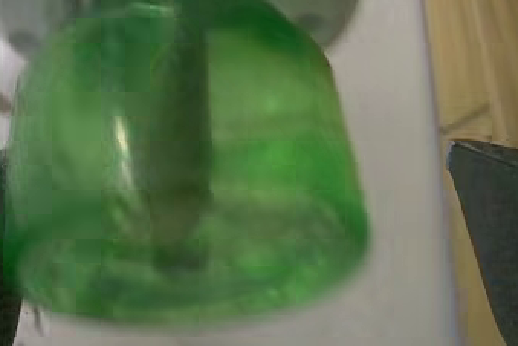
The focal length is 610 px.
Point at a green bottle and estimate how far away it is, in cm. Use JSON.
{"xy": [184, 184], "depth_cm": 6.5}
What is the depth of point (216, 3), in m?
0.08
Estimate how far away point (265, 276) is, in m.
0.08
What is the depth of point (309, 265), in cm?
7.5
